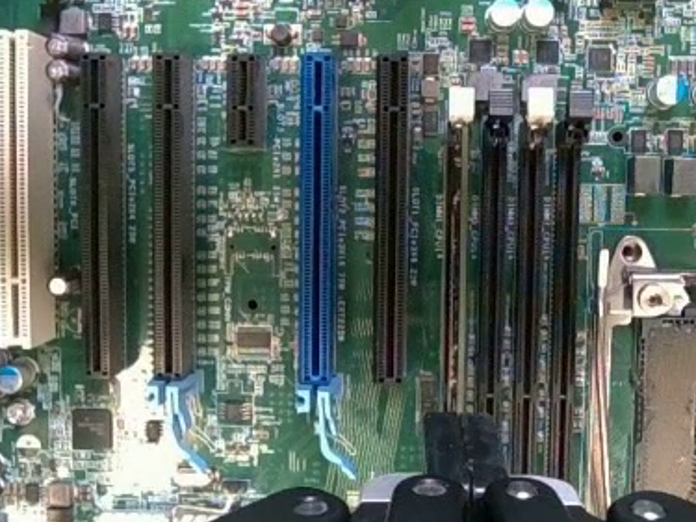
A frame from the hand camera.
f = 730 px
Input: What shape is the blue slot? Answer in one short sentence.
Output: It is a long, narrow rectangle.
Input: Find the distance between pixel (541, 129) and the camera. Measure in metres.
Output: about 0.192 m
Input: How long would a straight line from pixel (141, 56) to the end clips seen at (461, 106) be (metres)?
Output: about 0.092 m
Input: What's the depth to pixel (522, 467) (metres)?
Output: about 0.204 m
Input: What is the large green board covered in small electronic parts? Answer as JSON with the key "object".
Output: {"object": "computer motherboard"}
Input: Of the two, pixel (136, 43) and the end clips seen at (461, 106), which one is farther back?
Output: pixel (136, 43)
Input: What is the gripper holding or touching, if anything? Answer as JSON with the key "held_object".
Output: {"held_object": "memory module"}
